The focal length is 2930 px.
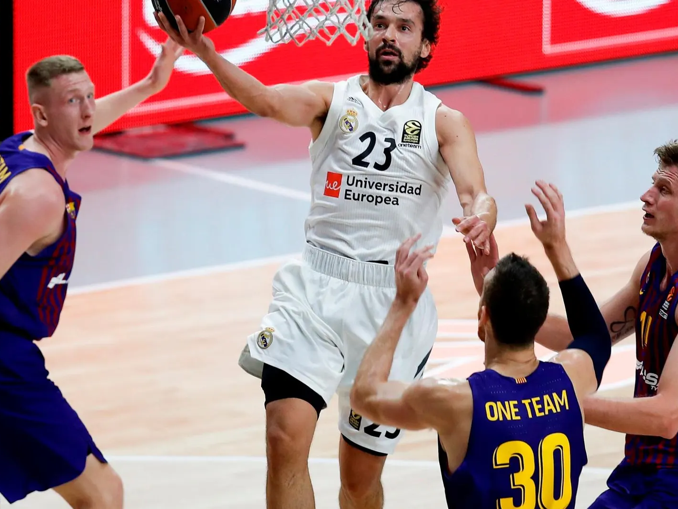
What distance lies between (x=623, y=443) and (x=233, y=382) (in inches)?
98.4

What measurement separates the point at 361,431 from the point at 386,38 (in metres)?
1.62

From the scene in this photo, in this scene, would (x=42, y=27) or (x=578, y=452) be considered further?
(x=42, y=27)

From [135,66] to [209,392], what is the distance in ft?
27.4

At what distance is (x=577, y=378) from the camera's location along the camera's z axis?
29.0 ft

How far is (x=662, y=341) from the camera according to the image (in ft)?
33.8

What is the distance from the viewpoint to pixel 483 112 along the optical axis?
27.9 m

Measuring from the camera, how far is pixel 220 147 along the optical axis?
25.5 meters

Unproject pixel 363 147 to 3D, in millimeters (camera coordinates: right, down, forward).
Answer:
(101, -436, 11985)

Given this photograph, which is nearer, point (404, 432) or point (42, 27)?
point (404, 432)

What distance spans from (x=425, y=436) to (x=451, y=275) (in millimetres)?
4829

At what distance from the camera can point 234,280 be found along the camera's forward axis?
1976cm

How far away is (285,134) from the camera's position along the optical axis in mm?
26796

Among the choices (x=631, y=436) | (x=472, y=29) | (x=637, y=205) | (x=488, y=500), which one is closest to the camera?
(x=488, y=500)

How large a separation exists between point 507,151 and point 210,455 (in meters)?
11.3

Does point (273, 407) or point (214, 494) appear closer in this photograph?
point (273, 407)

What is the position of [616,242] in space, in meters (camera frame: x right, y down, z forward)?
(2.02, -0.09, 21.33)

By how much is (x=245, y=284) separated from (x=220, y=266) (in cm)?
74

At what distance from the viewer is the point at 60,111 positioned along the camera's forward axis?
34.3 feet

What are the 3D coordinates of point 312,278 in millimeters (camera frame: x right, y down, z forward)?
(-106, 99, 11929)

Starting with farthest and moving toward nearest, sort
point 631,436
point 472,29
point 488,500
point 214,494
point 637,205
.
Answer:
1. point 472,29
2. point 637,205
3. point 214,494
4. point 631,436
5. point 488,500

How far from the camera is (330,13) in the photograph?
469 inches

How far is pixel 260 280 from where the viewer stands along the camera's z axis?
64.7 ft
